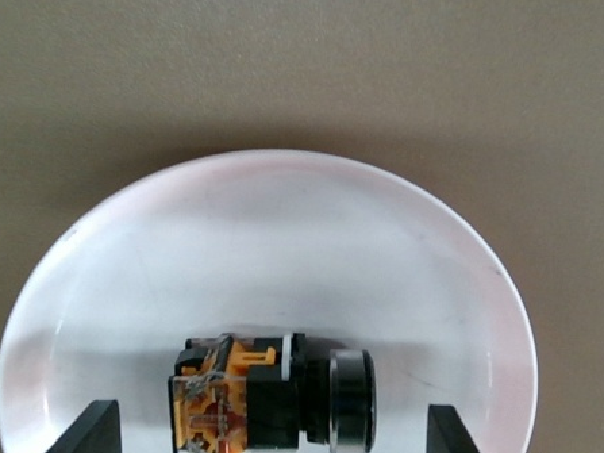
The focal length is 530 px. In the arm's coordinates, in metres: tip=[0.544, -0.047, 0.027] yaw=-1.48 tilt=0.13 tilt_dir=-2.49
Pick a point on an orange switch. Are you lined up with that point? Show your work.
Orange switch: at (269, 398)
Where the gripper would land: (278, 409)
Error right in the picture ≈ -0.003 m
Error up in the picture ≈ 0.004 m
Picture right, in the arm's axes = (cos(yaw), sin(yaw)) = (cos(-1.48), sin(-1.48)) = (0.091, -0.996)
Picture up, in the arm's axes = (-sin(yaw), cos(yaw)) = (0.996, 0.091)
Move = error right × picture right + error up × picture up = -0.003 × (0.091, -0.996) + 0.004 × (0.996, 0.091) = (0.004, 0.003) m
Goal = tip + move = (0.544, -0.047) + (0.004, 0.003) = (0.548, -0.044) m
Length of the move = √(0.004² + 0.003²) = 0.005 m
Lined up (within 0.02 m)? 0.005 < 0.02, so yes
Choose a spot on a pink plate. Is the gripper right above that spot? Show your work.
Pink plate: at (147, 250)
Where the gripper would land: (278, 409)
Error right in the picture ≈ -0.043 m
Error up in the picture ≈ 0.048 m
Picture right, in the arm's axes = (cos(yaw), sin(yaw)) = (cos(-1.48), sin(-1.48)) = (0.091, -0.996)
Picture up, in the arm's axes = (-sin(yaw), cos(yaw)) = (0.996, 0.091)
Move = error right × picture right + error up × picture up = -0.043 × (0.091, -0.996) + 0.048 × (0.996, 0.091) = (0.044, 0.047) m
Goal = tip + move = (0.544, -0.047) + (0.044, 0.047) = (0.588, 0.000) m
Length of the move = √(0.044² + 0.047²) = 0.064 m
Lined up (within 0.02 m)? 0.064 ≥ 0.02, so no
